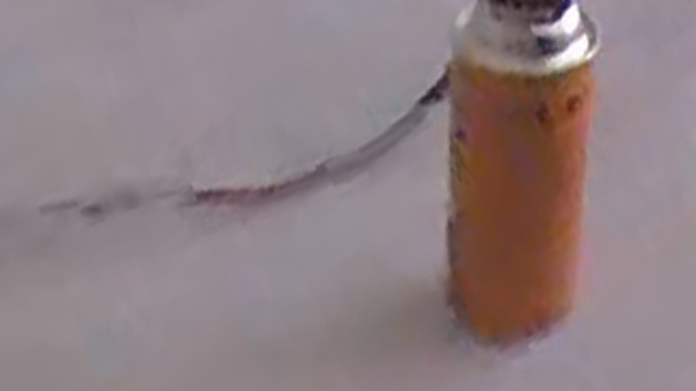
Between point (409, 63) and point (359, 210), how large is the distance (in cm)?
38.4

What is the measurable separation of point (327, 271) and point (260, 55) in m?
0.227

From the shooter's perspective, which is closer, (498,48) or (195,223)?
(498,48)

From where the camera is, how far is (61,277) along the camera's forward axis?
0.921m

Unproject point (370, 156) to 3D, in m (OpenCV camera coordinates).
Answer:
(0.013, -0.023, 0.995)

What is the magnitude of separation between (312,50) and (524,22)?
485mm

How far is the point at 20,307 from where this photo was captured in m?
0.930

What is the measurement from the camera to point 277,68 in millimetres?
1208

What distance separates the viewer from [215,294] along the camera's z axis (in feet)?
3.179

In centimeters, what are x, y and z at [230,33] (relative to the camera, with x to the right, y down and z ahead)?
(-7.9, -10.9, 113.7)

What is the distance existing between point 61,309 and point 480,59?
302 mm

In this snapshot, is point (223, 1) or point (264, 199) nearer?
point (264, 199)

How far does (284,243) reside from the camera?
0.980 m

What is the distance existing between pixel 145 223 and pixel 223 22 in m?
0.245

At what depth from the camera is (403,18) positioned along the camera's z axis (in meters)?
1.343

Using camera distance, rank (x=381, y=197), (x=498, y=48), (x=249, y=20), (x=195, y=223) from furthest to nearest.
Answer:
1. (x=249, y=20)
2. (x=381, y=197)
3. (x=195, y=223)
4. (x=498, y=48)

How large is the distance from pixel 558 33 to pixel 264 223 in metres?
0.259

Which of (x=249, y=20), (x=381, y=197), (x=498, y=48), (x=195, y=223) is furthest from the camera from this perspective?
(x=249, y=20)

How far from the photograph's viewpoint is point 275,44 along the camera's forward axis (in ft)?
3.928

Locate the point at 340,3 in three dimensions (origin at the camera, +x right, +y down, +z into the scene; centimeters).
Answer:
(-0.6, -14.5, 126.8)

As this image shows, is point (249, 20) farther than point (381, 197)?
Yes

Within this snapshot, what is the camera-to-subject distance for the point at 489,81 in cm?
76.3

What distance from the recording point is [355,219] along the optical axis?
1009 millimetres
